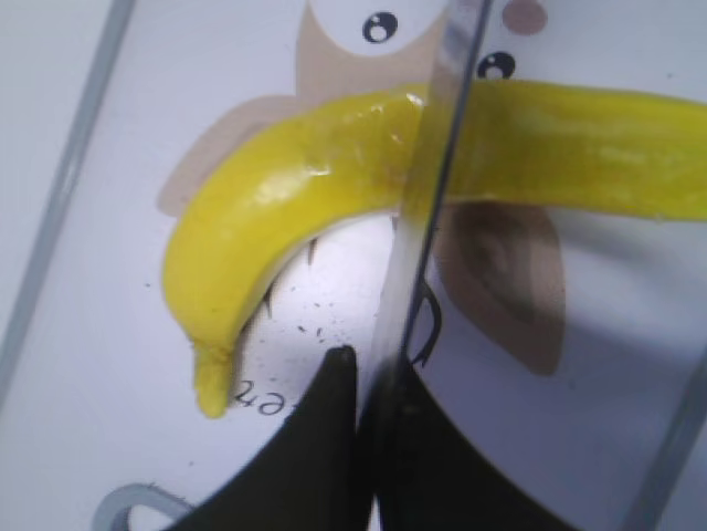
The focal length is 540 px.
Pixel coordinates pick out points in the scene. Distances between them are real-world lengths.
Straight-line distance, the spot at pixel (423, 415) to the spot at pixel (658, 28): 5.4 in.
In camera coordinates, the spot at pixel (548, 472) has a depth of 6.9 in.
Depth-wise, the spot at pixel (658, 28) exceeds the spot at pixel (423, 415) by 2.7 in.
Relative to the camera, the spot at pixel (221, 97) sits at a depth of 7.2 in.
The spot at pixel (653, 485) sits 6.7 in from the camera.
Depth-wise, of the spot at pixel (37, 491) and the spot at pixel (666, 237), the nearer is the spot at pixel (666, 237).
